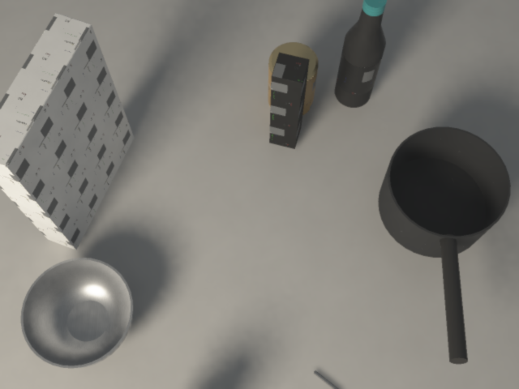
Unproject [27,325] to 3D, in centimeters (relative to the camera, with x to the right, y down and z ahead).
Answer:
(-31.0, 17.5, 87.7)

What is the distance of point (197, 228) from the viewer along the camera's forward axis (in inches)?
38.73

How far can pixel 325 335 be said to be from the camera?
0.92m

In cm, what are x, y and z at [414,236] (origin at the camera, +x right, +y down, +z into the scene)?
(21.7, 5.8, 91.5)

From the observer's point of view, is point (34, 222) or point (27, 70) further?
point (34, 222)

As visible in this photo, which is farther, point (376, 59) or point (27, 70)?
point (376, 59)

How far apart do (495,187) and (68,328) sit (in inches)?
25.37

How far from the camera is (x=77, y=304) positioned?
93.5 cm

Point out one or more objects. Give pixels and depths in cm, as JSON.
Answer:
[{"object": "box", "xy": [287, 99], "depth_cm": 90.4}]

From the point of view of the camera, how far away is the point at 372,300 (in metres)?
0.94

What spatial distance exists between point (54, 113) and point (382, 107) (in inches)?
21.00

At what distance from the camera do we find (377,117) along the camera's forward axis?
1.06m

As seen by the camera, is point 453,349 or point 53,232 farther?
point 53,232

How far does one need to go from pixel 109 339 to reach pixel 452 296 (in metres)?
0.47

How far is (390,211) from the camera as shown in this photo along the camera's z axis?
93.0cm

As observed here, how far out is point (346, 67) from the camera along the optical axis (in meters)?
0.98

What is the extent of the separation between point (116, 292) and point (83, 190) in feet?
0.50

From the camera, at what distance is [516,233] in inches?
38.60
